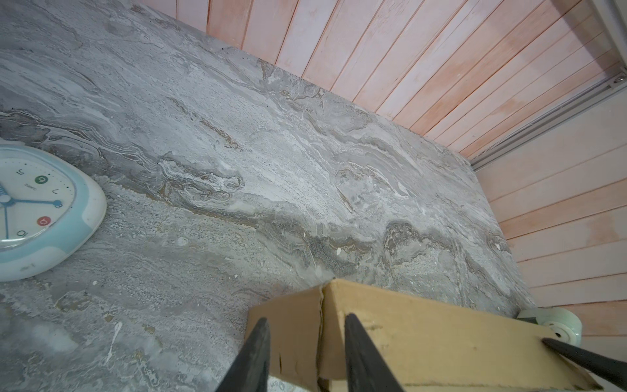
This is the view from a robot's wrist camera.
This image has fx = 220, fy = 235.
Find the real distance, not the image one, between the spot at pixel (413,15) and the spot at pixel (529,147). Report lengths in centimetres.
roughly 58.2 cm
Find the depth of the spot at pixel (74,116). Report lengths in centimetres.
Roughly 25.0 cm.
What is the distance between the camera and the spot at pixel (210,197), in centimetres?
28.5 cm.
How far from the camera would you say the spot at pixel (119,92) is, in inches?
That's 11.3 in.
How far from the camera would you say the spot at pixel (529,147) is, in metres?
The spot at pixel (529,147) sits about 0.686 m away.
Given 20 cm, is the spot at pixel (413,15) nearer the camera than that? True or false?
False
